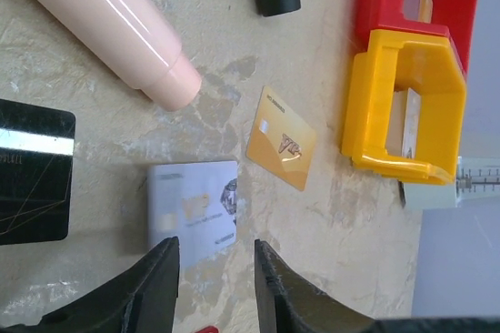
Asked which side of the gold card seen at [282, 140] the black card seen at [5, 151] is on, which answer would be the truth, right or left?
left
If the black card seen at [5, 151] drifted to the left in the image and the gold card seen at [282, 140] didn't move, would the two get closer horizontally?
no
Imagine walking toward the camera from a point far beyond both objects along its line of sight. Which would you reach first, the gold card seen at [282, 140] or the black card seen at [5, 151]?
the gold card
